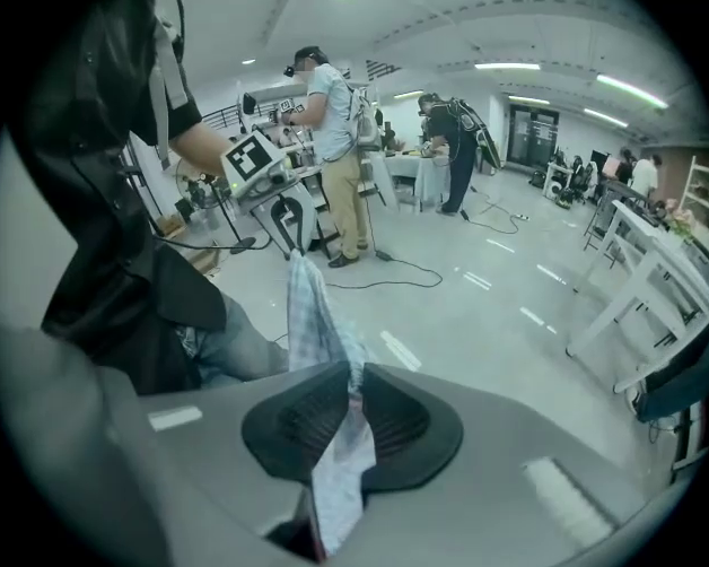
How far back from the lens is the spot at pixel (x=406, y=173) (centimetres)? 189 cm
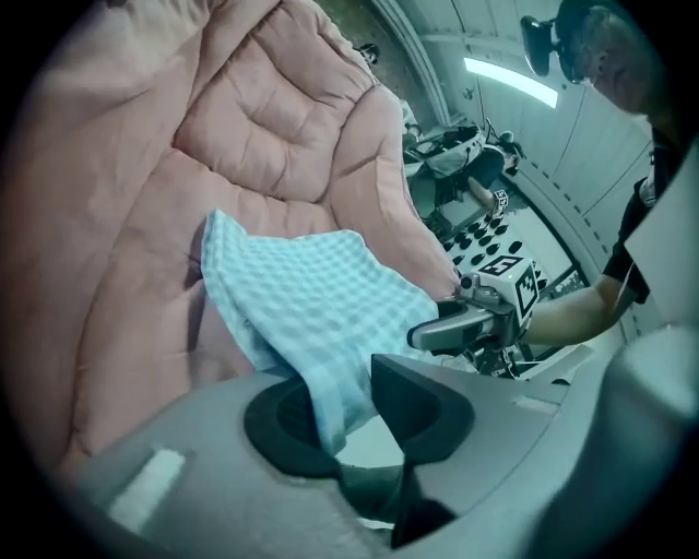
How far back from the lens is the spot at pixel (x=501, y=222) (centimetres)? 222 cm
